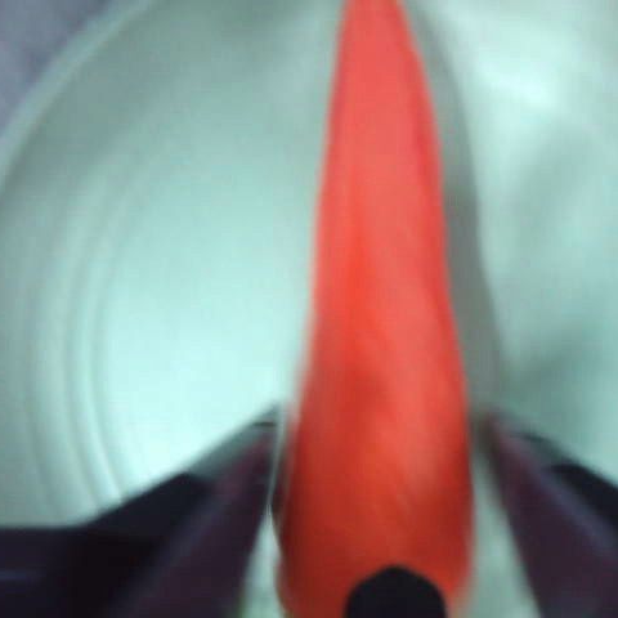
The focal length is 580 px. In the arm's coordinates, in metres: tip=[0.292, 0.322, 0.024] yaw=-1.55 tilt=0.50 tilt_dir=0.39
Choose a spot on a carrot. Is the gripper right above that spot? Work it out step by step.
Carrot: pixel (376, 321)
Where the gripper would land: (385, 419)
Error right in the image ≈ 0.002 m
Error up in the image ≈ 0.021 m
Image right, in the arm's axes = (cos(yaw), sin(yaw)) = (cos(-1.55), sin(-1.55)) = (0.021, -1.000)
Image up, in the arm's axes = (-sin(yaw), cos(yaw)) = (1.000, 0.021)
Move = error right × image right + error up × image up = 0.002 × (0.021, -1.000) + 0.021 × (1.000, 0.021) = (0.021, -0.002) m
Goal = tip + move = (0.292, 0.322) + (0.021, -0.002) = (0.313, 0.320) m
Distance to move = √(0.021² + (-0.002)²) = 0.021 m
Lined up (within 0.02 m)? 0.021 ≥ 0.02, so no
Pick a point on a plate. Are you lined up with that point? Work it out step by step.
Plate: pixel (119, 258)
Where the gripper would land: (385, 419)
Error right in the image ≈ -0.079 m
Error up in the image ≈ 0.042 m
Image right, in the arm's axes = (cos(yaw), sin(yaw)) = (cos(-1.55), sin(-1.55)) = (0.021, -1.000)
Image up, in the arm's axes = (-sin(yaw), cos(yaw)) = (1.000, 0.021)
Move = error right × image right + error up × image up = -0.079 × (0.021, -1.000) + 0.042 × (1.000, 0.021) = (0.040, 0.080) m
Goal = tip + move = (0.292, 0.322) + (0.040, 0.080) = (0.332, 0.402) m
Distance to move = √(0.040² + 0.080²) = 0.089 m
Lined up (within 0.02 m)? 0.089 ≥ 0.02, so no
